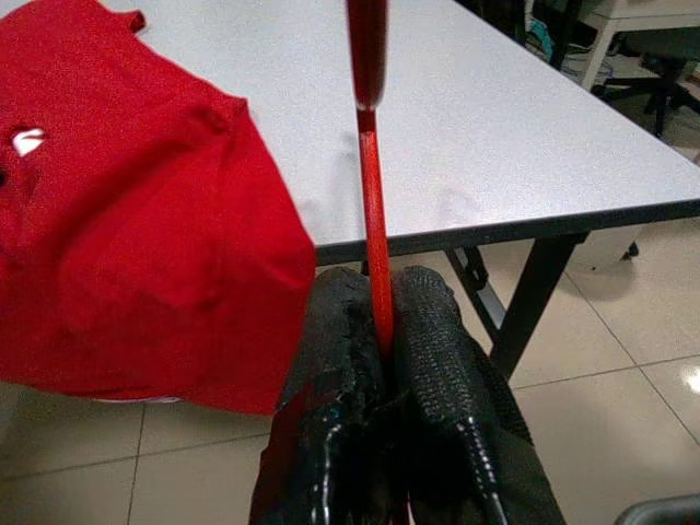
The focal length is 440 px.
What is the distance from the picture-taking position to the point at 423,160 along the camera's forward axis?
31.3cm

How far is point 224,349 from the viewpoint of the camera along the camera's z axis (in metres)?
0.24

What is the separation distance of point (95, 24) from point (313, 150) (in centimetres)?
30.9

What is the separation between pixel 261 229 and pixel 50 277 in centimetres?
10.7

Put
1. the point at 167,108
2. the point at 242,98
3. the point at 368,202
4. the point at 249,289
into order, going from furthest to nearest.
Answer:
the point at 242,98 > the point at 167,108 > the point at 249,289 > the point at 368,202

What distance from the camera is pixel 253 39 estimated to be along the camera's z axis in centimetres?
47.7

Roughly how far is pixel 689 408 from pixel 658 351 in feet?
0.44

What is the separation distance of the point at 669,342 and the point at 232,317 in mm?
1149

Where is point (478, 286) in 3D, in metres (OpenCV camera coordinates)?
(0.161, 0.033, 0.556)

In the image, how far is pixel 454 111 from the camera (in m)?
0.37

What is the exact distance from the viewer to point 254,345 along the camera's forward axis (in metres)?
0.25

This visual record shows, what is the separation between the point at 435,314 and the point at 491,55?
0.48 m

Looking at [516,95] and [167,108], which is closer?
[167,108]

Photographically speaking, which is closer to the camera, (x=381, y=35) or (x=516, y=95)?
(x=381, y=35)

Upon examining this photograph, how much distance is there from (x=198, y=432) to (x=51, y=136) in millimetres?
747

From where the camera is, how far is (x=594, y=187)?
11.54 inches

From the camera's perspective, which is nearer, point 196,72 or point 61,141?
point 61,141

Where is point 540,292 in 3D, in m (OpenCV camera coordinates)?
(0.179, 0.031, 0.415)

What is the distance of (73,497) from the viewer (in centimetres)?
81.1

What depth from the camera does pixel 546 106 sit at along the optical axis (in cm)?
38.0

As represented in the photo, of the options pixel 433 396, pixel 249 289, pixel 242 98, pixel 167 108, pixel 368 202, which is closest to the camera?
pixel 433 396

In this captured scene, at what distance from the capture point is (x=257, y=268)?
235 millimetres

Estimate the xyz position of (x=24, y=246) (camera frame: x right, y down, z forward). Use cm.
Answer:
(-16.1, -0.6, 21.8)
